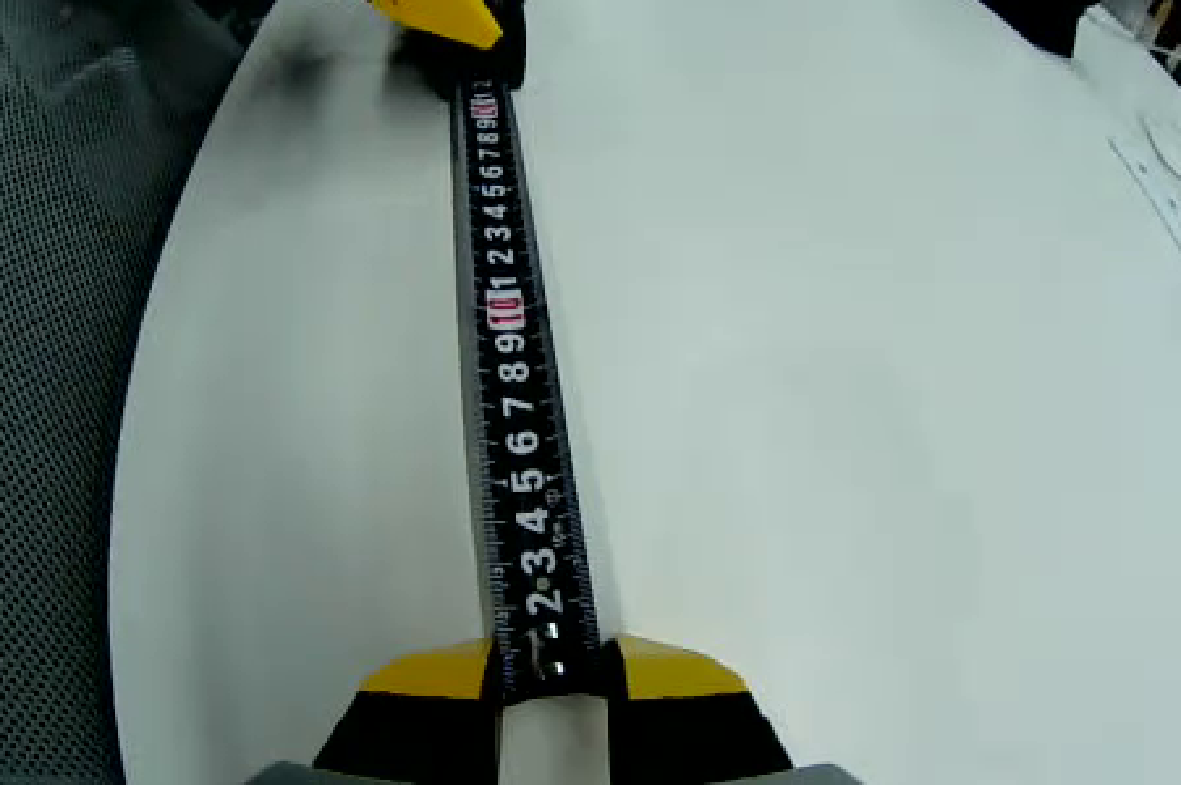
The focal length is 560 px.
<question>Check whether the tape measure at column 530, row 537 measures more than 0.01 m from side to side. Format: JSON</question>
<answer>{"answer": true}</answer>
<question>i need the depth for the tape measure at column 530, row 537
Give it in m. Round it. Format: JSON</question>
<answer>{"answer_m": 0.12}</answer>
